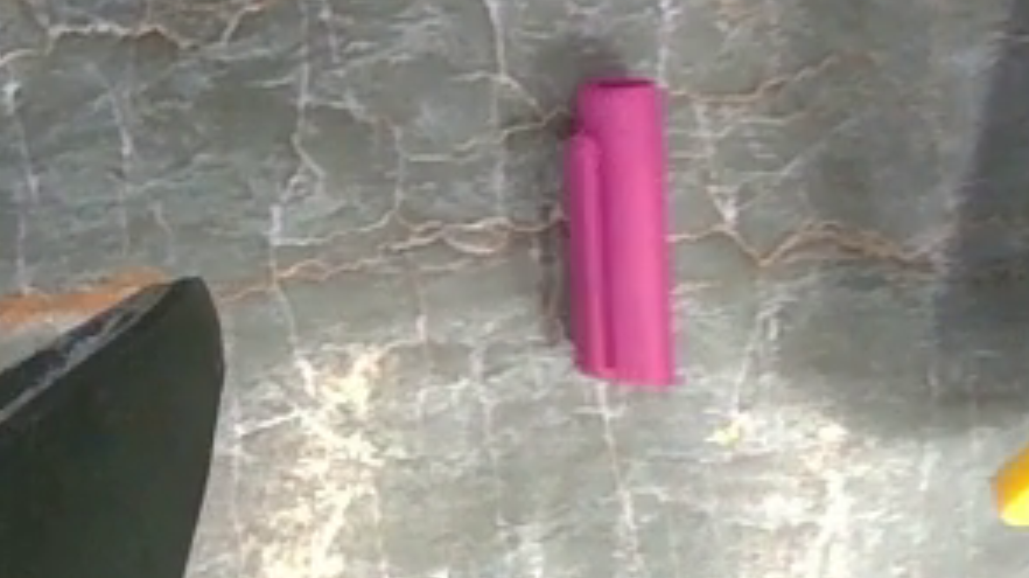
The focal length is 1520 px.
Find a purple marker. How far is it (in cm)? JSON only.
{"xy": [617, 257], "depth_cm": 19.7}
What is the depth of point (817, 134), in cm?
22.0
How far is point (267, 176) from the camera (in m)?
0.185
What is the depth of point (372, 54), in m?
0.189
